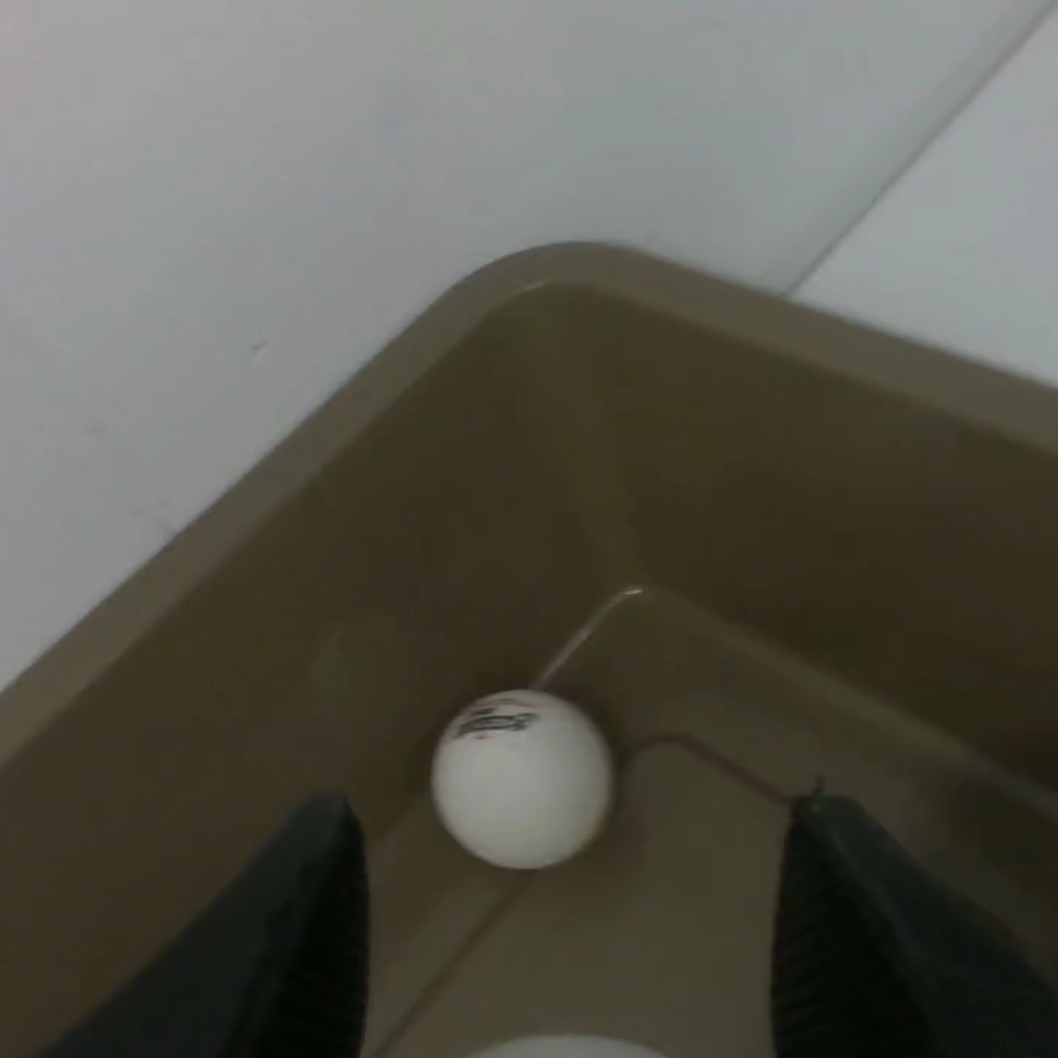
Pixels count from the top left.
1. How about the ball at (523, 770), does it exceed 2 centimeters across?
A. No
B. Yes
B.
